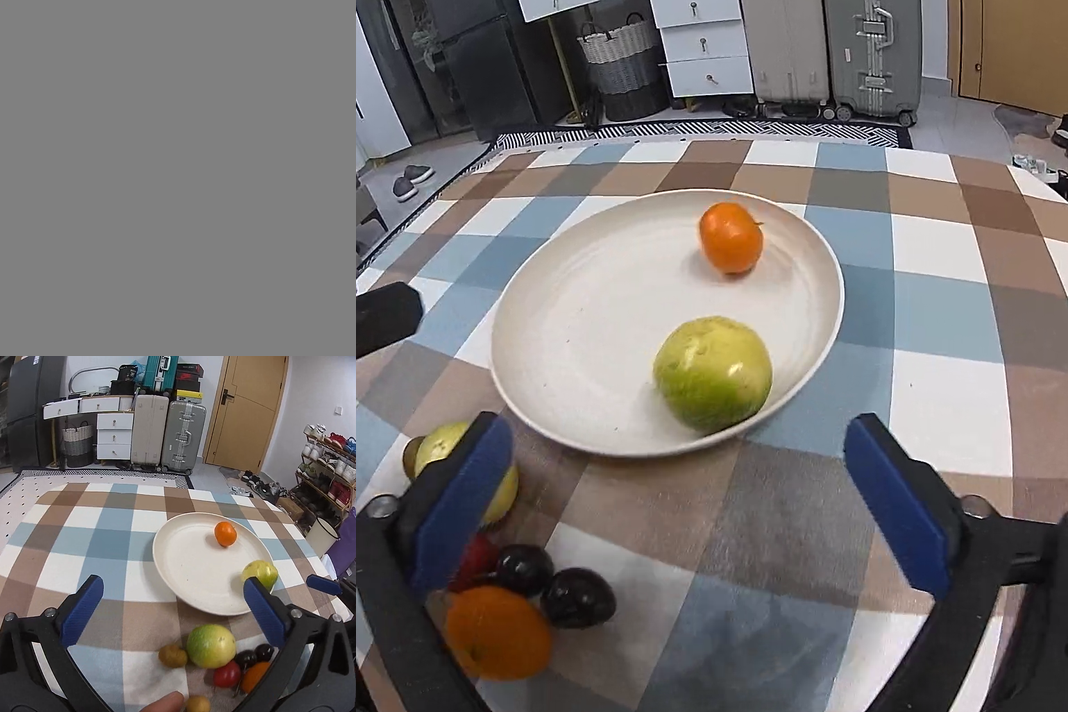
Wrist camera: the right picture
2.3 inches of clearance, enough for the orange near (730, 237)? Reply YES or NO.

YES

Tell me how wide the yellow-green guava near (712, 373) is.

2.0 inches

